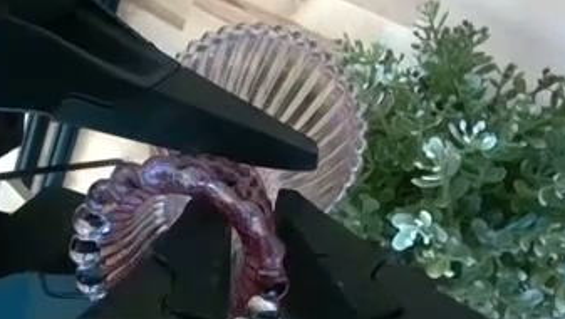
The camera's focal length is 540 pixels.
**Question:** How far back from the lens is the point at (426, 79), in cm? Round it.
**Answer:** Approximately 24 centimetres

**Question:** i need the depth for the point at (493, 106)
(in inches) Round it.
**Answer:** Approximately 9 inches

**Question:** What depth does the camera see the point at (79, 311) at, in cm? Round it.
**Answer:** Approximately 12 centimetres

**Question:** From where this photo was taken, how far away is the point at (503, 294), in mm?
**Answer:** Approximately 217 millimetres

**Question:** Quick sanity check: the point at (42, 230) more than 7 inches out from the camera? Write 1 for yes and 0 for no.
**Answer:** 0

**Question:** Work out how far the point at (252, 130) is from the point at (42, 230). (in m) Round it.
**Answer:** Approximately 0.06 metres

